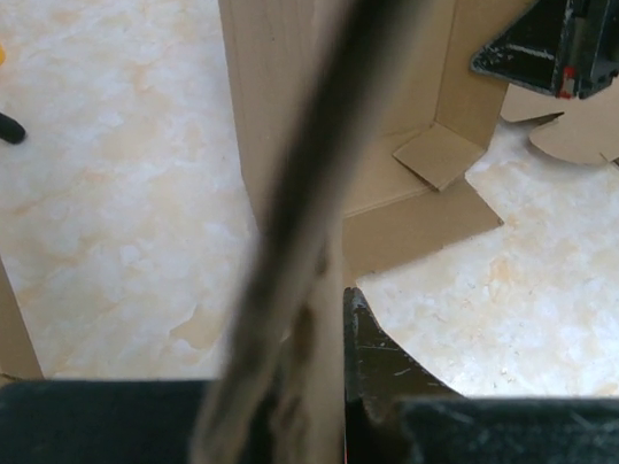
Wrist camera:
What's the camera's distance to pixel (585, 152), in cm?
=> 41.7cm
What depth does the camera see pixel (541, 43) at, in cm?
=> 32.0cm
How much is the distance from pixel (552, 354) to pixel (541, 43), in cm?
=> 22.0cm
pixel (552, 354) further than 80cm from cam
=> no
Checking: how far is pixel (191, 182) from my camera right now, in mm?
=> 408mm
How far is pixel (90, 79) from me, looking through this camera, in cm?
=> 45.3cm
